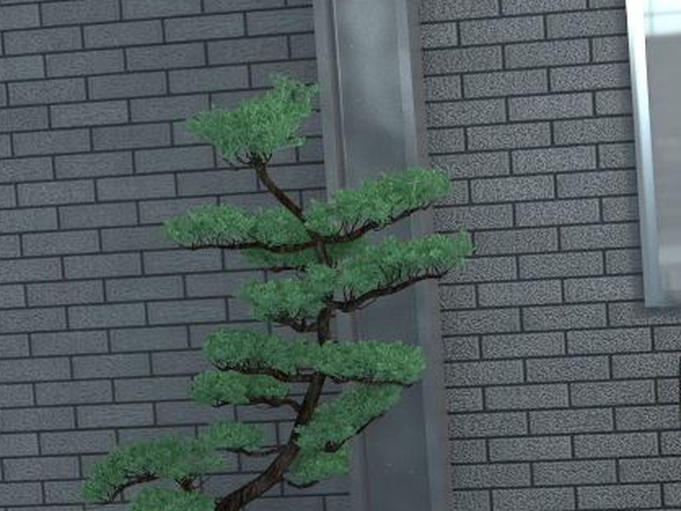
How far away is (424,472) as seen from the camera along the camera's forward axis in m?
3.82

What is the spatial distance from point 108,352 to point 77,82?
2.53ft

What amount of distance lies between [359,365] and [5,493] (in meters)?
1.83

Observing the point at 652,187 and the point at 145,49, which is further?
the point at 145,49

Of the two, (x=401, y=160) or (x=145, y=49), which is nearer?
(x=401, y=160)

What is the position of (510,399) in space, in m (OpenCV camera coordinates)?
(0.47, 0.40, 3.97)

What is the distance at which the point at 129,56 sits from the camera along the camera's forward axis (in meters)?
4.10

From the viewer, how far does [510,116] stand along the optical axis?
12.8 ft

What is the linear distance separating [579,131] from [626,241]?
0.33 metres

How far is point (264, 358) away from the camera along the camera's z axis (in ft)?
9.68

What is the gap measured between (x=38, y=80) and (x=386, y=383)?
1.77 metres

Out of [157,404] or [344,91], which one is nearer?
[344,91]

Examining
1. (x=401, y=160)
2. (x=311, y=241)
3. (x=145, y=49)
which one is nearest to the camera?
(x=311, y=241)

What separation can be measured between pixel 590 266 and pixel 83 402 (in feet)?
4.93

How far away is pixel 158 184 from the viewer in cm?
411

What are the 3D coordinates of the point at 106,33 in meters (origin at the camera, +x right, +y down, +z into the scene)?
(-0.65, -0.62, 4.10)

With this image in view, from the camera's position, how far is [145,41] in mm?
4081

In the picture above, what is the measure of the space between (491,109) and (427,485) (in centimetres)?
102

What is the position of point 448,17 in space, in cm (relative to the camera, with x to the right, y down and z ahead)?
(29, -65, 390)

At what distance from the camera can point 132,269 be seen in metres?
4.15

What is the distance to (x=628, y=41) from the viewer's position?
3.81m

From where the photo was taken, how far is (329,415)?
2972 mm

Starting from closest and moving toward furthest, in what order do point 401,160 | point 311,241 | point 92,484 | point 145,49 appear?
point 311,241, point 92,484, point 401,160, point 145,49
